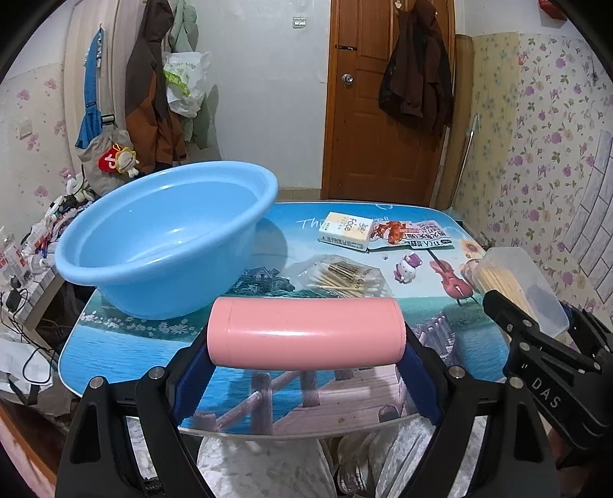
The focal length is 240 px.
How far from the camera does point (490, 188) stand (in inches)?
42.68

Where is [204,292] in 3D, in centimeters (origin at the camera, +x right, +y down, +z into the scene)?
(-8.5, 2.7, 18.3)

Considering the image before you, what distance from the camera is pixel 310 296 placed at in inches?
9.32

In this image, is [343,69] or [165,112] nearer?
[165,112]

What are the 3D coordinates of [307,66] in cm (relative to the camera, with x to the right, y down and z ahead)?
(0.8, -122.6, 112.4)

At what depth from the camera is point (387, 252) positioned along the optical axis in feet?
0.995

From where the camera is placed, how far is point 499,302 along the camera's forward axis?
0.123 meters

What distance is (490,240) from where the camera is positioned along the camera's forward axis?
1135 millimetres

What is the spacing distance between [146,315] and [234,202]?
0.183 metres

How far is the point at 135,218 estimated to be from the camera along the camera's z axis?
0.272 m

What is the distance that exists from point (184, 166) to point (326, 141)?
1368mm

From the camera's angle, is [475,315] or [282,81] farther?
[282,81]

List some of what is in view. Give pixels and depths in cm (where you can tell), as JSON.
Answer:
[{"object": "little cat figurine", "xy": [407, 268], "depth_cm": 24.3}, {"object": "light-blue plastic basin", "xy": [164, 245]}, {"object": "printed snack packet", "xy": [413, 235], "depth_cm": 33.4}, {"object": "pink cylindrical case", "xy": [307, 333], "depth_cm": 9.2}, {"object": "table", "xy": [123, 356], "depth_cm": 15.9}]

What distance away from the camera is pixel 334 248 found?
1.001 ft

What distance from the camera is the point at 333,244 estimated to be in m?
0.312

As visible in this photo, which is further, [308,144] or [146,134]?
[308,144]

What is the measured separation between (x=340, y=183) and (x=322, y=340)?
168.9 cm

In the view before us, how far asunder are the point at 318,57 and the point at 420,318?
1.599m
